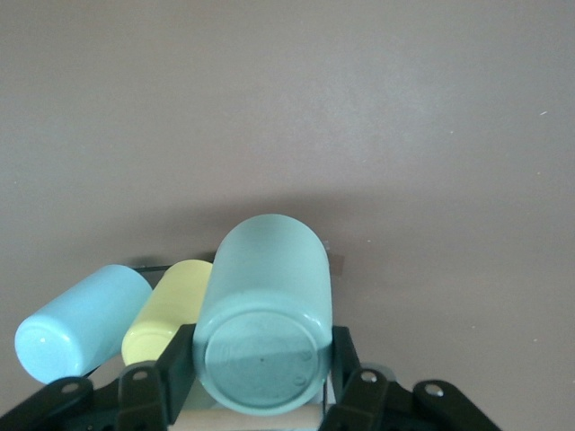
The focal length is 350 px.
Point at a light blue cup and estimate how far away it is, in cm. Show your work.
Location: (262, 337)
Opposite edges: (201, 312), (332, 317)
Size in the image = sqrt((332 - 201)^2 + (317 - 312)^2) = 131 px
True size: about 5.4 cm
Distance from the camera = focal length * true size / size in the image = 350 * 5.4 / 131 = 14.4 cm
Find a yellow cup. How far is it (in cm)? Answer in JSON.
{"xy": [172, 305], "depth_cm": 24.9}
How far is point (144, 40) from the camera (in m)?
0.356
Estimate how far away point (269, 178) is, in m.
0.370
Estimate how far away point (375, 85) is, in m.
0.346
